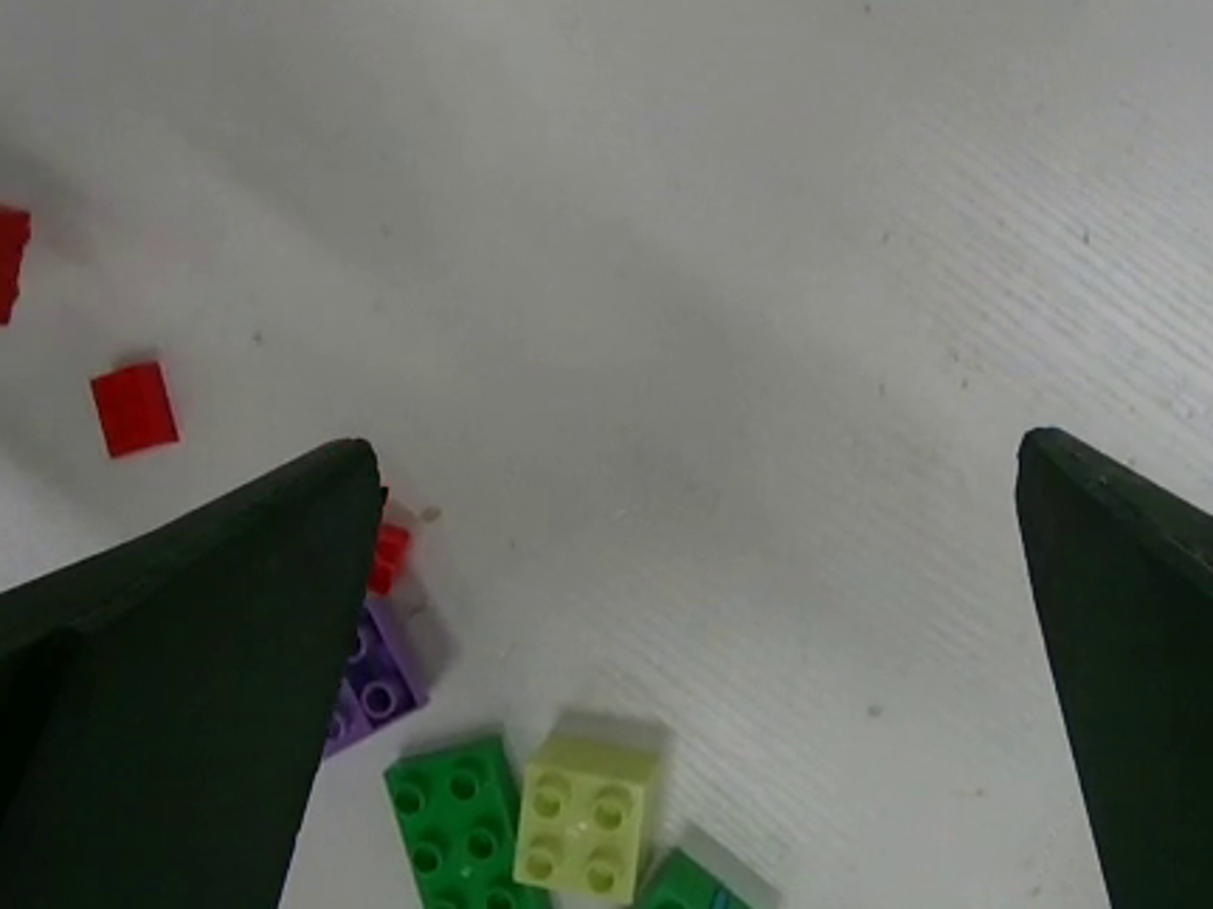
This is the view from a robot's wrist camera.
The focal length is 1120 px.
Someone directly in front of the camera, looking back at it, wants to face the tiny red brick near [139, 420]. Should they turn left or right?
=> Right.
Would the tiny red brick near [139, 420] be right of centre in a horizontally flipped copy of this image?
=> Yes.
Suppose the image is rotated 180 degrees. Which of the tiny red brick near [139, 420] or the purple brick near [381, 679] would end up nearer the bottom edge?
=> The tiny red brick.
